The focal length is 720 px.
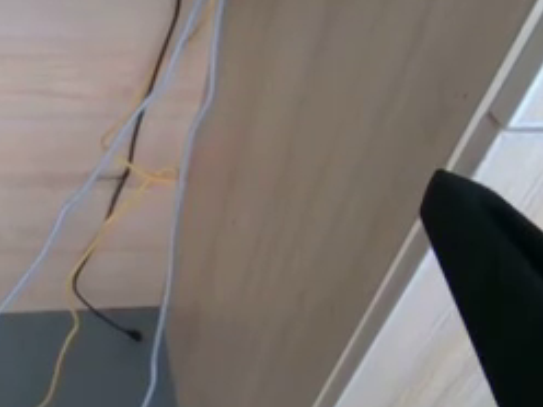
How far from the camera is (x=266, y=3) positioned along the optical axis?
0.74 m

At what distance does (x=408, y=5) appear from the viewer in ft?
1.63

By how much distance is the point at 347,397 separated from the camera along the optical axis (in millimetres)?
600

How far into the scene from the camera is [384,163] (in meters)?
0.53

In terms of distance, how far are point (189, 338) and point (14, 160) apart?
35.6 centimetres

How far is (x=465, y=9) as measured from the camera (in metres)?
0.44

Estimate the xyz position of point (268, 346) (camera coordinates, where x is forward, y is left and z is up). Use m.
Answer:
(0.748, 0.005, -0.143)

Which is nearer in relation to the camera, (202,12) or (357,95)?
(357,95)

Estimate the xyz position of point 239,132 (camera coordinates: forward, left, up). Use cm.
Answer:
(82.6, 3.6, 7.6)

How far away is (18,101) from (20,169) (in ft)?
0.38

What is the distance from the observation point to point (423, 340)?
1.818ft

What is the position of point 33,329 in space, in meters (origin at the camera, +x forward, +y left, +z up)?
(1.169, 0.387, -0.210)

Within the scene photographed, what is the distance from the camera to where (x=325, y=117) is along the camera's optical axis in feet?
2.02

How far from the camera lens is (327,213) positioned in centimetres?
61.1

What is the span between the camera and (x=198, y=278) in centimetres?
101.6

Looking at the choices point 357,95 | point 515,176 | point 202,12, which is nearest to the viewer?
point 515,176

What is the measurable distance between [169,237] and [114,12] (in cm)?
39.9

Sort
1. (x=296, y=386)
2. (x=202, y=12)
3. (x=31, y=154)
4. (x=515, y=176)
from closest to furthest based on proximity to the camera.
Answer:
(x=515, y=176)
(x=296, y=386)
(x=202, y=12)
(x=31, y=154)

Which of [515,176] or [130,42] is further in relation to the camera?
[130,42]

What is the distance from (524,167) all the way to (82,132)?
0.65 metres

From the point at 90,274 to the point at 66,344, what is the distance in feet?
0.40

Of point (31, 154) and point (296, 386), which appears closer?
point (296, 386)

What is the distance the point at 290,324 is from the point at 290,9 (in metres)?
0.28
